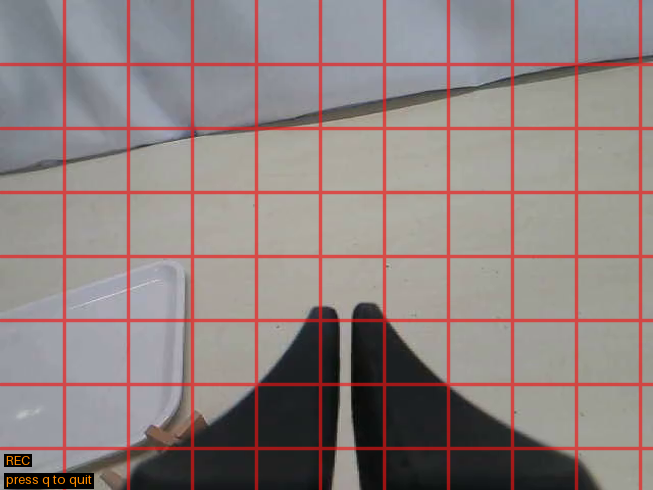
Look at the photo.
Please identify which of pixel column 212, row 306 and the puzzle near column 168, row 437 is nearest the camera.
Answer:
The puzzle near column 168, row 437.
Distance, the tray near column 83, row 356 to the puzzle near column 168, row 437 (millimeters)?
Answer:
143 mm.
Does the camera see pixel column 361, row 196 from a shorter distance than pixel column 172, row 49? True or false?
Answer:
True.
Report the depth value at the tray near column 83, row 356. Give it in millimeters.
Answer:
412 mm.
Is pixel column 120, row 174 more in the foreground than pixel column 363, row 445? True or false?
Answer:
False.
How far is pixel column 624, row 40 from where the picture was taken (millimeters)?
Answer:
613 mm.
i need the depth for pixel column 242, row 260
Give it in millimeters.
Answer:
473 mm.
